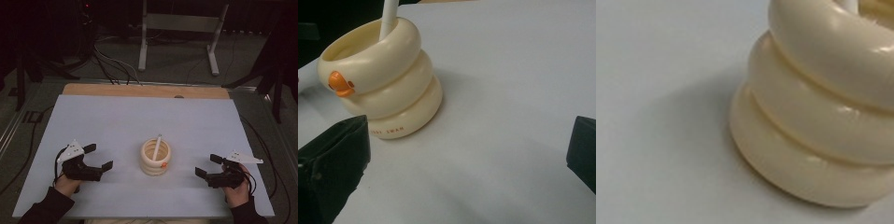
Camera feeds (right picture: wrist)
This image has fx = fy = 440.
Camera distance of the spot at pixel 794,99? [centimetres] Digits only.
21.3
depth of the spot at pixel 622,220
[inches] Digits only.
7.6
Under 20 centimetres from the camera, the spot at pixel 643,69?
No.
